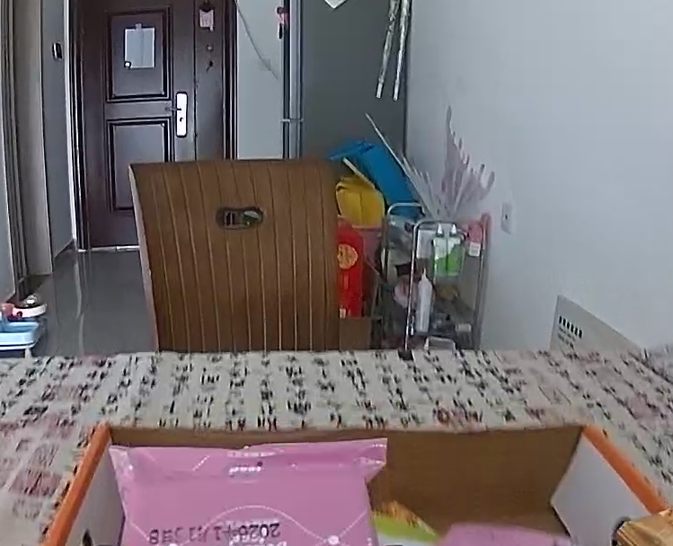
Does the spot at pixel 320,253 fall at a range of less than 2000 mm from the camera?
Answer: yes
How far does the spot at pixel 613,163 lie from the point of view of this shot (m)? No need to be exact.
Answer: about 1.43 m
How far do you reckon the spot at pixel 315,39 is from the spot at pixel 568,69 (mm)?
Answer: about 1613 mm
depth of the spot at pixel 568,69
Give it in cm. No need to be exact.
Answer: about 162 cm
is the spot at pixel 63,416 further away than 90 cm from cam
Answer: no
